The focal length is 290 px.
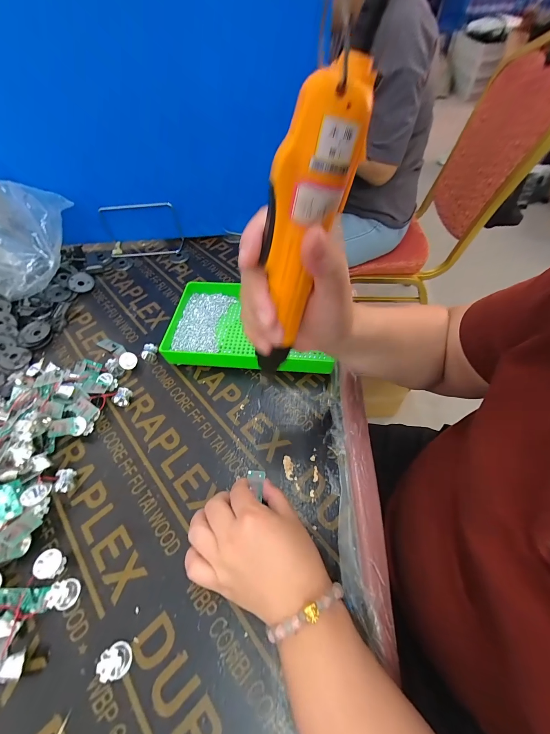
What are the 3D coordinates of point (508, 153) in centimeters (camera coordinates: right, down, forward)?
(63.9, -58.5, 79.1)

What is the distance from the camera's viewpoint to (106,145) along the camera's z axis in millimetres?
469

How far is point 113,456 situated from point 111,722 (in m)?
0.227

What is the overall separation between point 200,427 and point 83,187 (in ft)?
1.681

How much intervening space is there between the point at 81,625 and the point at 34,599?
0.176ft

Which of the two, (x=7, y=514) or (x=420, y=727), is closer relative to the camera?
(x=420, y=727)

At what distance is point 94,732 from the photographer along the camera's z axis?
9.05 inches

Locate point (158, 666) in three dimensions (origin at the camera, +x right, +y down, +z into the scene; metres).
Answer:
(-0.101, 0.259, 0.250)

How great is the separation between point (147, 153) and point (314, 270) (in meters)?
0.473

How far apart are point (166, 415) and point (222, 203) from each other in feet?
1.367

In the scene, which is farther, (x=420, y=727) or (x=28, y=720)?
(x=28, y=720)

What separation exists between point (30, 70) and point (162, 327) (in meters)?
0.373

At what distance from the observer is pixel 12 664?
243 millimetres

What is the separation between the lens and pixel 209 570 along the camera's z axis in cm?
24.5

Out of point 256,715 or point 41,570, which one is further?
point 41,570

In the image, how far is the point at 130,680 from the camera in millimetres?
246

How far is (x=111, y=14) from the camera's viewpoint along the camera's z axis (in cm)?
30.7

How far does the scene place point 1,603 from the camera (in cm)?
26.9

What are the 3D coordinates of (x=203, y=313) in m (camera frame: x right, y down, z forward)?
(-0.114, -0.085, 0.463)

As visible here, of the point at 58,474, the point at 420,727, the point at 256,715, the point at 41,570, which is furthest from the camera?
the point at 58,474

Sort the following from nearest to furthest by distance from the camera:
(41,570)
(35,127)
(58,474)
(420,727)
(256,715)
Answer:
(420,727) → (256,715) → (41,570) → (58,474) → (35,127)

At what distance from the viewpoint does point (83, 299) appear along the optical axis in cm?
53.4

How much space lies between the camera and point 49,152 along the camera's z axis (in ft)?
1.581
